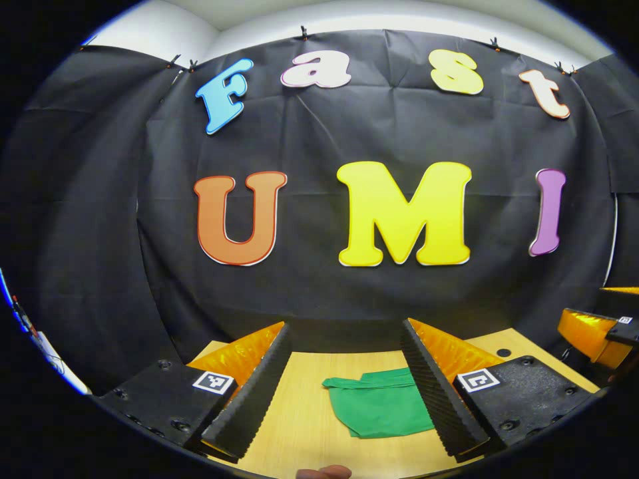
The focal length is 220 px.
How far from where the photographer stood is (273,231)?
0.504 m

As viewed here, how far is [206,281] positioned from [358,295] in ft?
1.386

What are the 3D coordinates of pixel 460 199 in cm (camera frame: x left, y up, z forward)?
(-33.5, 11.2, 42.4)

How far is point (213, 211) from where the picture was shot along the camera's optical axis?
0.533 metres

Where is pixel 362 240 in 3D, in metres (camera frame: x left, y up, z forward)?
(-0.095, -0.003, 0.467)

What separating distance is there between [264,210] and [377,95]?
468mm

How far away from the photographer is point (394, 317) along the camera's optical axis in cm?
48.4

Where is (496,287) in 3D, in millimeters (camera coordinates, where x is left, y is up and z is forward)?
(-494, -155, 434)

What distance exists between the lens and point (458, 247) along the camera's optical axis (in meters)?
0.440

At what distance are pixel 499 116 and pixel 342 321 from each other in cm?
85.5

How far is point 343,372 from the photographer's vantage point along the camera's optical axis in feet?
1.649

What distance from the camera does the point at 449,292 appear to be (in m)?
0.461

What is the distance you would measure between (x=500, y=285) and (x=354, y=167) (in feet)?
1.806

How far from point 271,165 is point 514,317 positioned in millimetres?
925

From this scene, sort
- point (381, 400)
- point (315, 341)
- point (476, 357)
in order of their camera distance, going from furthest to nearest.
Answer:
point (315, 341) > point (381, 400) > point (476, 357)

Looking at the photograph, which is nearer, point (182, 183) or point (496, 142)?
point (496, 142)

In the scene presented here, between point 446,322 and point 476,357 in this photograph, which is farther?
point 446,322

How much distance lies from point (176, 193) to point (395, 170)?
2.113 feet

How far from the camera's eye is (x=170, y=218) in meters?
0.552

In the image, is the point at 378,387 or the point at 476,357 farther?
the point at 378,387

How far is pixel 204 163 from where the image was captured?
542mm

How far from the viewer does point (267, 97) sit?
1.608ft

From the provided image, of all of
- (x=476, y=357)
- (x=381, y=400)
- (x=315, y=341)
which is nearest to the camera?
(x=476, y=357)
